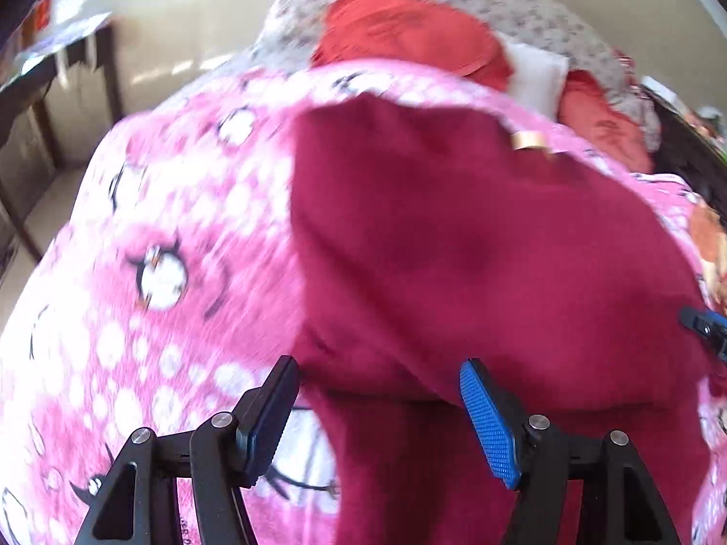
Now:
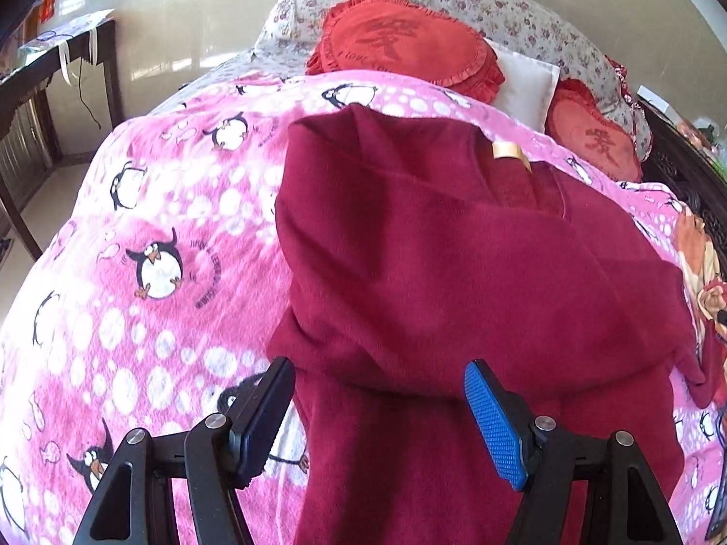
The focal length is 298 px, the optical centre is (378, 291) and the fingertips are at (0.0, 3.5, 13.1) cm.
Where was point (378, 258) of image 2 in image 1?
[401, 257]
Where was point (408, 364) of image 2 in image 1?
[428, 368]
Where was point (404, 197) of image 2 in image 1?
[424, 190]
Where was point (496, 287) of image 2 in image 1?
[518, 283]
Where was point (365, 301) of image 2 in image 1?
[385, 304]
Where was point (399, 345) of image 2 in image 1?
[418, 348]
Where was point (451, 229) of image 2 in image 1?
[473, 224]
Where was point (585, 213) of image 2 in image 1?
[605, 205]
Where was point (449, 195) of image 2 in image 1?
[471, 188]
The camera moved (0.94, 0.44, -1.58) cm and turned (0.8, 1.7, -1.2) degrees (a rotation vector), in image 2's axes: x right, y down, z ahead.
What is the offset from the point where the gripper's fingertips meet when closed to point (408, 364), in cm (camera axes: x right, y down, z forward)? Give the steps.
In image 1: (428, 368)
Lens distortion: small
With the camera's turn undone = (428, 368) rotated by (-0.8, -1.7, 1.2) degrees = (417, 373)
Parallax in x = 417 - 408 = 9 px, too small to triangulate
Depth by eye: about 14.4 cm
Right of the camera = (x - centre x) * depth / focal length = (408 - 378) * 14.4 / 298 = 1.4 cm
Down from the camera = (y - centre y) * depth / focal length = (364 - 291) * 14.4 / 298 = 3.5 cm
Offset = (right, down, depth) - fingertips = (1.4, 3.5, 14.4) - (0.0, 3.5, 13.1) = (1.4, 0.0, 1.3) cm
Between the fingers? maybe
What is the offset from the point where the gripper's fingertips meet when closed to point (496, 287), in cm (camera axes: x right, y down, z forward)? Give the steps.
In image 1: (518, 283)
Lens distortion: too large to triangulate
Depth by eye: about 17.3 cm
Right of the camera: about 7.2 cm
Down from the camera: about -0.3 cm
Offset = (right, down, depth) - fingertips = (7.2, -0.3, 17.3) - (0.0, 3.5, 13.1) = (7.2, -3.8, 4.2) cm
Between the fingers? no
